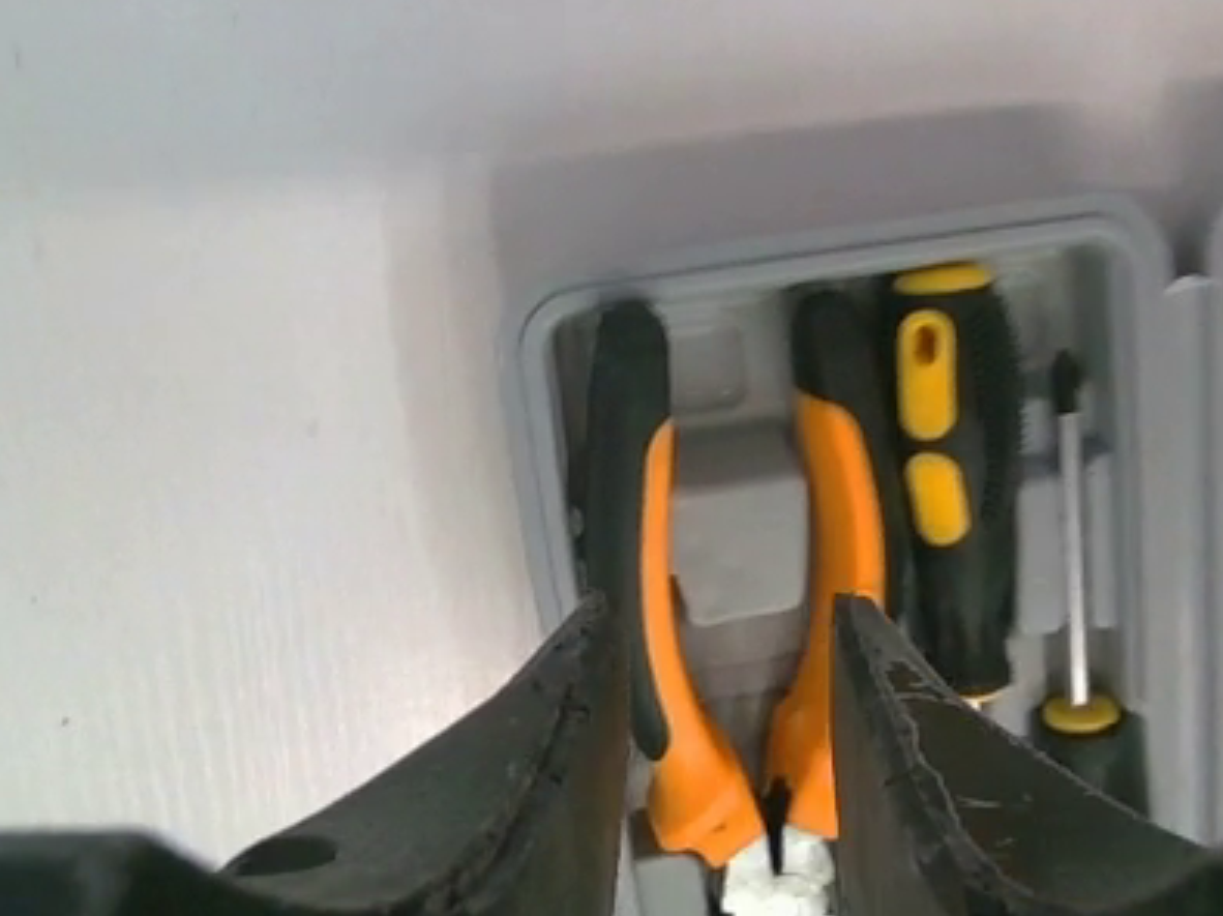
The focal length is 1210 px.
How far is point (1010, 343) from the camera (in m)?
0.22
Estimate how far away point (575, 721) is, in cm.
10.3
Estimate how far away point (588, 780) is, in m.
0.10
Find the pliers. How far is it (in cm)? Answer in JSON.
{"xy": [768, 846], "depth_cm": 23.8}
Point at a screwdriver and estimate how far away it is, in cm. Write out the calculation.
Position in the image: (954, 349)
Edges: (903, 488), (1012, 479)
Span in pixels = sqrt((1012 - 903)^2 + (488 - 479)^2) = 109 px
True span ≈ 2.0 cm
Distance from the camera = focal length * true span / span in pixels = 1210 * 2.0 / 109 = 22.2 cm
